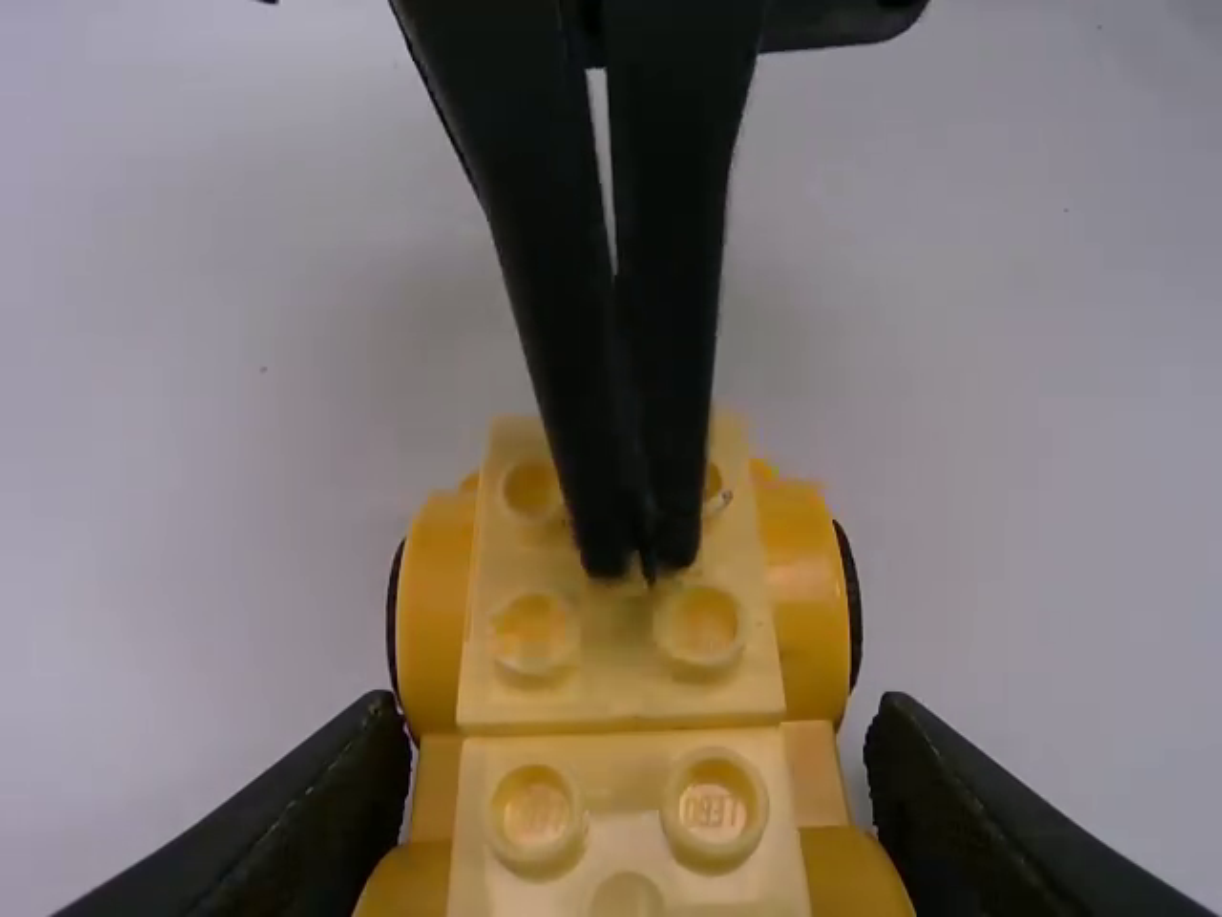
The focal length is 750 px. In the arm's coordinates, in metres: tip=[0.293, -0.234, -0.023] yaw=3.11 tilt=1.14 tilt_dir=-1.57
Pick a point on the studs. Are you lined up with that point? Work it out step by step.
Studs: pixel (701, 623)
Where the gripper would land if lowered straight down: (631, 736)
Gap right in the picture ~ 0.010 m
Gap up in the picture ~ 0.003 m
Picture right, in the arm's axes = (cos(yaw), sin(yaw)) = (cos(3.11), sin(3.11)) = (-1.000, 0.032)
Picture up, in the arm's axes = (-sin(yaw), cos(yaw)) = (-0.032, -1.000)
Move = gap right * picture right + gap up * picture up = 0.010 * (-1.000, 0.032) + 0.003 * (-0.032, -1.000) = (-0.010, -0.003) m
Target = tip + move = (0.293, -0.234) + (-0.010, -0.003) = (0.283, -0.237) m
Length of the move = sqrt((-0.010)**2 + (-0.003)**2) = 0.010 m
Lined up (within 0.02 m)? 0.010 < 0.02, so yes
